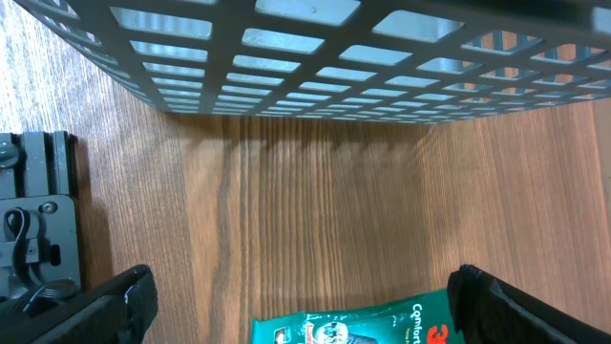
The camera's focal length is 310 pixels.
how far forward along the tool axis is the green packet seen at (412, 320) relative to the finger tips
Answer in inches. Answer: Roughly 6.5in.
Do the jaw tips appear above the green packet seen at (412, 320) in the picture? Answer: Yes.
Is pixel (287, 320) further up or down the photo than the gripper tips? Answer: Down.
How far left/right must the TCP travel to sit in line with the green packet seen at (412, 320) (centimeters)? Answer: Right by 12.0cm.
